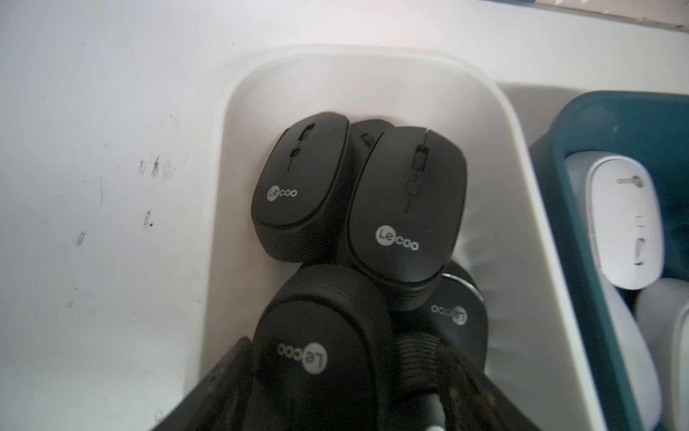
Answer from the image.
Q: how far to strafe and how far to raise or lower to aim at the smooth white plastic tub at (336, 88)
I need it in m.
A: left: 0.00, up: 0.08
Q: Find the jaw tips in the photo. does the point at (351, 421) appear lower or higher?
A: lower
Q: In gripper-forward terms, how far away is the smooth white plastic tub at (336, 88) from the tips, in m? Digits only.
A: 0.11
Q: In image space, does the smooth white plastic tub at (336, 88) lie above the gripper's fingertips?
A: yes
